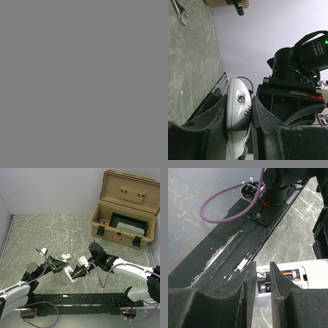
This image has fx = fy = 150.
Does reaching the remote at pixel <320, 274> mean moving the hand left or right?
Right
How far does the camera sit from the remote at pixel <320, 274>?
Roughly 147 mm
